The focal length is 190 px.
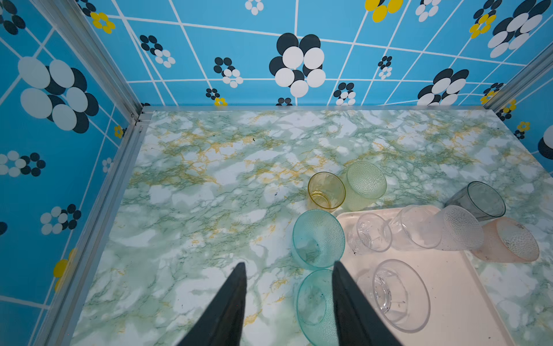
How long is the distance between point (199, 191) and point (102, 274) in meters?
0.19

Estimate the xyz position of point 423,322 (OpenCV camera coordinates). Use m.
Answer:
(0.185, 0.210, 0.267)

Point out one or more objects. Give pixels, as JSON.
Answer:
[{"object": "teal glass", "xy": [312, 302]}]

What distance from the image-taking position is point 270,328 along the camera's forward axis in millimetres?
316

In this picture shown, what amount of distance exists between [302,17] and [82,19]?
452 mm

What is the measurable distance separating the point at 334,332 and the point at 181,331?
0.24m

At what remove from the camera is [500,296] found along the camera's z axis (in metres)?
0.37

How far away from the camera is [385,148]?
0.54 m

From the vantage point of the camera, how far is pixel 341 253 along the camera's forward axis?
0.28 m

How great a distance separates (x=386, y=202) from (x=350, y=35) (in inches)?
15.49

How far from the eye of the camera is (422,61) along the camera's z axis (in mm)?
563

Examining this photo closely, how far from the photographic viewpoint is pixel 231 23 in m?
0.43

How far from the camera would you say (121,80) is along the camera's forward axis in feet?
1.59

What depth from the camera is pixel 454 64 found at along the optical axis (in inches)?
22.99

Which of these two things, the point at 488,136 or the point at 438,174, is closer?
the point at 438,174

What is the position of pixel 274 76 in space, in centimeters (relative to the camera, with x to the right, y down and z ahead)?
(-3.8, -22.1, 54.4)

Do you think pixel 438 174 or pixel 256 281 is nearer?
pixel 256 281

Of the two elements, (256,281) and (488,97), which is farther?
(488,97)
